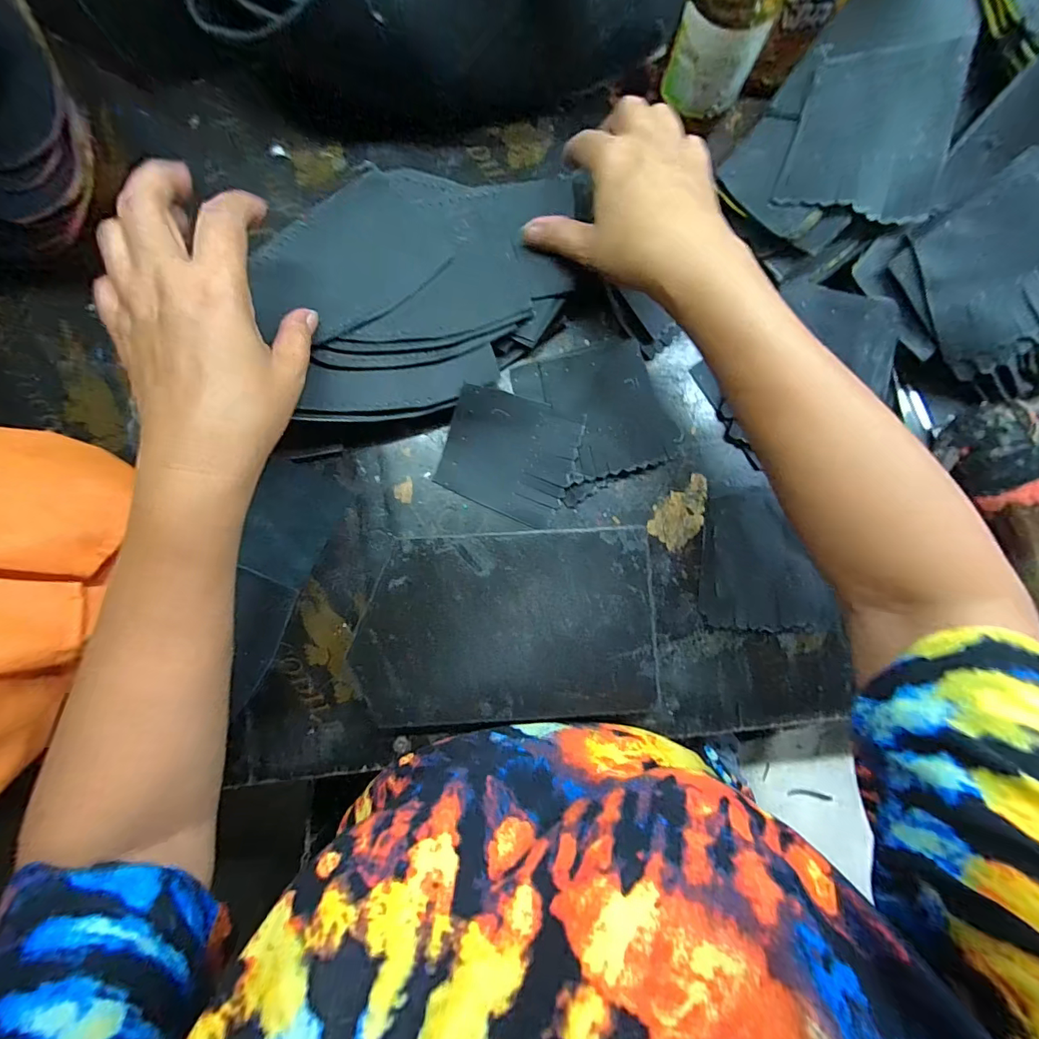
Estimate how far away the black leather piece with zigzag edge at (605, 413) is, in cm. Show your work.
Edge pixels: (566, 354), (627, 474)
Physical size ≈ 10.2 cm
Size in pixels = √((627 − 566)² + (474 − 354)²) = 135 px
Focal length ≈ 460 px
Distance = focal length × physical size ÷ size in pixels = 460 × 10.2 ÷ 135 = 34.8 cm
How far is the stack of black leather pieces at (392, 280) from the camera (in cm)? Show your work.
Edge pixels: (249, 286), (573, 286)
Physical size ≈ 22.3 cm
Size in pixels = 573 − 249 = 324 px
Distance = focal length × physical size ÷ size in pixels = 460 × 22.3 ÷ 324 = 31.7 cm
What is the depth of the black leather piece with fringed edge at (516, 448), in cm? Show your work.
Edge pixels: (447, 436), (572, 477)
Physical size ≈ 9.7 cm
Size in pixels = √((572 − 447)² + (477 − 436)²) = 132 px
Distance = focal length × physical size ÷ size in pixels = 460 × 9.7 ÷ 132 = 33.8 cm
